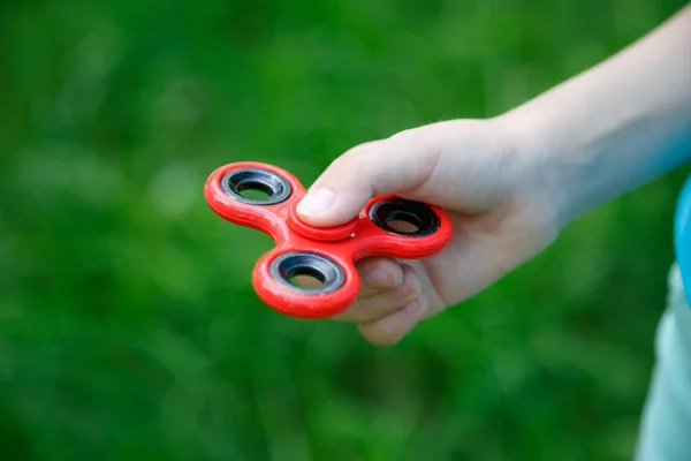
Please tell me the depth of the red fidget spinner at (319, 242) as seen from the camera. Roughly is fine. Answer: approx. 40 centimeters
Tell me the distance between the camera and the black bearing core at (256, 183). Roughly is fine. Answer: approx. 42 centimeters
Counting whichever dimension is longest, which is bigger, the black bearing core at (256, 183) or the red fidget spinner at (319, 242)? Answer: the red fidget spinner
